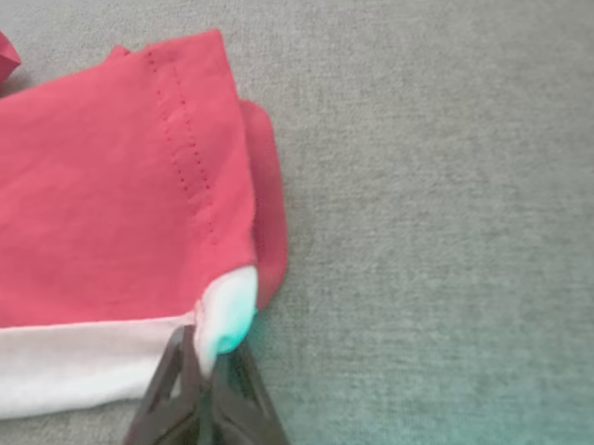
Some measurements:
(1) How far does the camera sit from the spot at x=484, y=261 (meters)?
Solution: 0.109
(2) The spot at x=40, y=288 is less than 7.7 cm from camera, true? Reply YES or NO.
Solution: NO
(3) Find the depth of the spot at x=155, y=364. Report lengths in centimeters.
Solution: 9.2
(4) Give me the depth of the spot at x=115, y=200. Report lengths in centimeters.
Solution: 10.7
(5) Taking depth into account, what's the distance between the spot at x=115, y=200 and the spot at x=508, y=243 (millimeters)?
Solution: 86
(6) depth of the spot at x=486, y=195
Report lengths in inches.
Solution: 4.8
